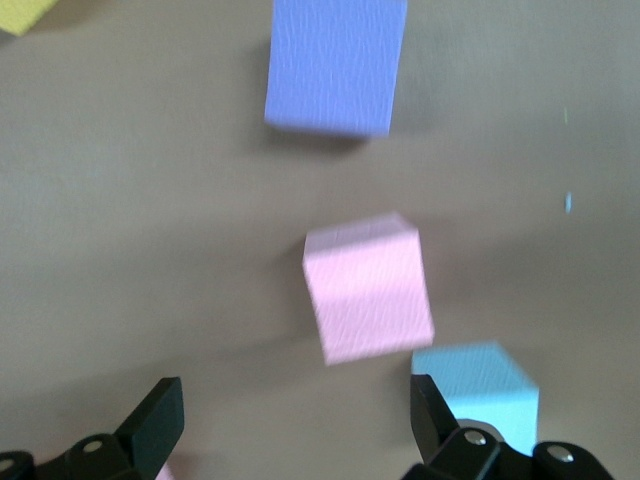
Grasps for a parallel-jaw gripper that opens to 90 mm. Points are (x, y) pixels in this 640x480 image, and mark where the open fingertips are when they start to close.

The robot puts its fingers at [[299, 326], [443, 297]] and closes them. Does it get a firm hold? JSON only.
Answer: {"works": true}

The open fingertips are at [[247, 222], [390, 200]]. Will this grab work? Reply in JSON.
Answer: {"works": false, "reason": "slips"}

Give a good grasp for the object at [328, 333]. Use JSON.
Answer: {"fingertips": [[298, 293], [431, 269]]}

